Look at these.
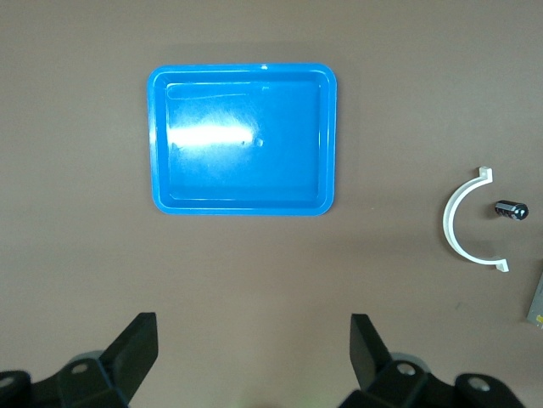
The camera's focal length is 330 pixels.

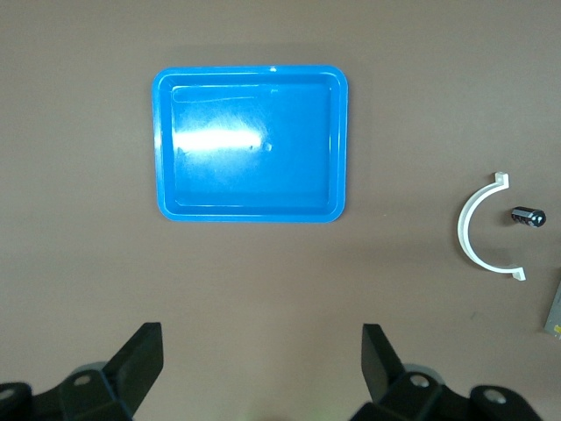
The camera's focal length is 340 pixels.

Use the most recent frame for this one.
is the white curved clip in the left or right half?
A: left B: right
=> B: right
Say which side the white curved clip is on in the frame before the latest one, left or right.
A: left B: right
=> B: right
